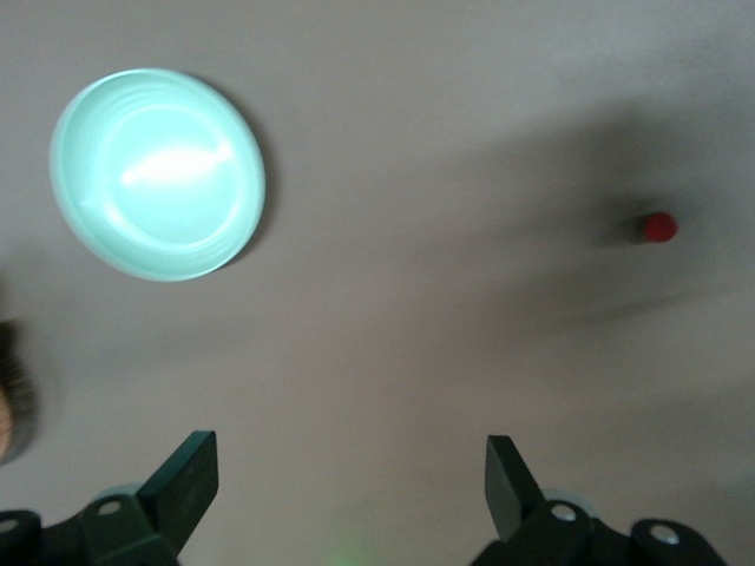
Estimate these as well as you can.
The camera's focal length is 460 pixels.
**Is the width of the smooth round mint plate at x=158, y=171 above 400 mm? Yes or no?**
no

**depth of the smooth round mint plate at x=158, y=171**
45.4 cm

